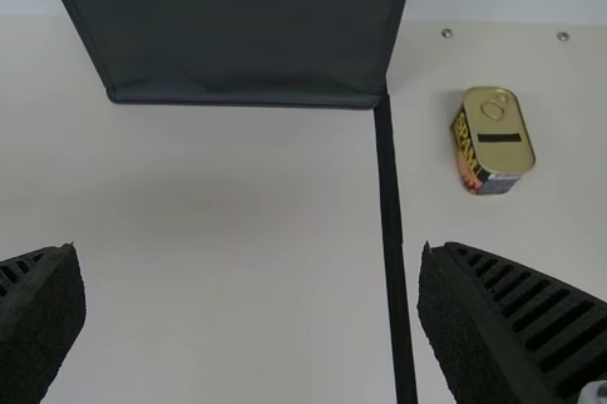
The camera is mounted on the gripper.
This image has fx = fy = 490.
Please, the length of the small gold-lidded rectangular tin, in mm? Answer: 107 mm
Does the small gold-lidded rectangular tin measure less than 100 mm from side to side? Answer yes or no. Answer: yes
